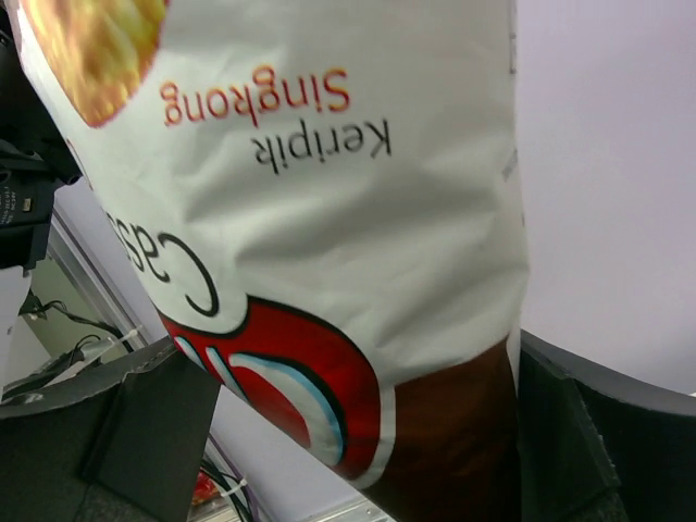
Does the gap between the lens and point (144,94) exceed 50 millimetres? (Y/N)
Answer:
Y.
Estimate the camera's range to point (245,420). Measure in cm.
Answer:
60.5
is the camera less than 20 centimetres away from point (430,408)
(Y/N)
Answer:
Y.
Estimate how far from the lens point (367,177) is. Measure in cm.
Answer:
6.5
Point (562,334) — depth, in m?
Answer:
0.537
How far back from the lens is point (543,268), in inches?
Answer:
20.4
